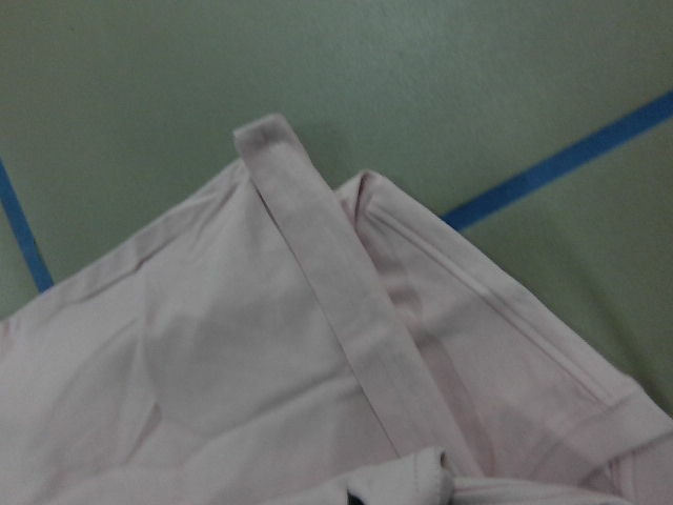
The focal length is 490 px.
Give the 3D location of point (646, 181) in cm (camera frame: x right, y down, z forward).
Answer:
(12.8, -2.9, 20.1)

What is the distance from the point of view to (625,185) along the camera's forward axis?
0.663ft

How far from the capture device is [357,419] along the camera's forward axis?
8.44 inches

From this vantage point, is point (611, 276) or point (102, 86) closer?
point (611, 276)

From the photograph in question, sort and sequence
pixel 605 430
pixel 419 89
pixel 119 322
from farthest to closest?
pixel 119 322, pixel 419 89, pixel 605 430

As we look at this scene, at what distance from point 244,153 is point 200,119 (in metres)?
0.033

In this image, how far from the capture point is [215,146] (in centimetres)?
23.8

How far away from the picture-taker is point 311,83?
0.228 m

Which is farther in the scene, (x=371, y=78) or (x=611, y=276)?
(x=371, y=78)

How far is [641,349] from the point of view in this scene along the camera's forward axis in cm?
19.6

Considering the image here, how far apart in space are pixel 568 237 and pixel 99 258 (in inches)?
8.78

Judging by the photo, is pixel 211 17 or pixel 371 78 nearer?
pixel 371 78

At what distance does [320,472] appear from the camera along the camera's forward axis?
0.216m

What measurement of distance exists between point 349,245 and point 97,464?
0.165 m

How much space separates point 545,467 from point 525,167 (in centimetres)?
12.5

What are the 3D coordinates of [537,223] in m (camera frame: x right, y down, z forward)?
(0.085, -0.012, 0.207)

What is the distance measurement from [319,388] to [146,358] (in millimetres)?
87

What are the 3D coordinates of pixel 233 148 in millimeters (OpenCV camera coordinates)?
(-50, -50, 236)

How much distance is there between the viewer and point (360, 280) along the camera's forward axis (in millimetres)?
216

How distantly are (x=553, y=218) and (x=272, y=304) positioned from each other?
0.129m

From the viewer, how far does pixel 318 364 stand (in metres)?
0.219

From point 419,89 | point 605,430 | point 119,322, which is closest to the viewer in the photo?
point 605,430

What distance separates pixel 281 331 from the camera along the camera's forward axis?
0.223 meters
